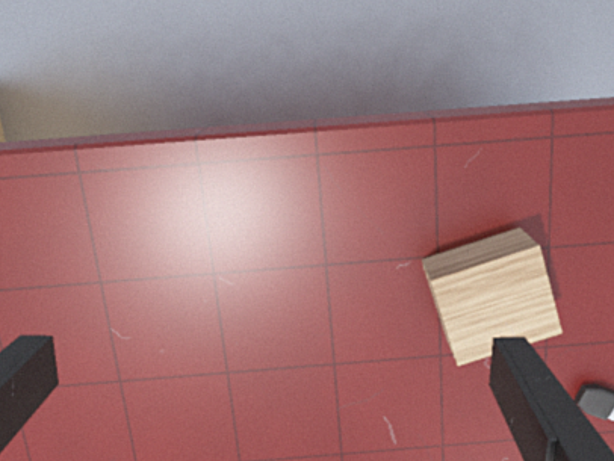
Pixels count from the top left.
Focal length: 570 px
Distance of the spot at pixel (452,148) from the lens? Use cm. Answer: about 24.2 centimeters
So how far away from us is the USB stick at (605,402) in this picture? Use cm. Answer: about 27.3 centimeters
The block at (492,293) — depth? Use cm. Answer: about 23.7 centimeters
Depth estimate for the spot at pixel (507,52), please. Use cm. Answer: about 92.5 centimeters
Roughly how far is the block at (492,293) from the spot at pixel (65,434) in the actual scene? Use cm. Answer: about 21.6 centimeters
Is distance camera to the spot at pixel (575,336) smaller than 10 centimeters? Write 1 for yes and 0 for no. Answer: 0
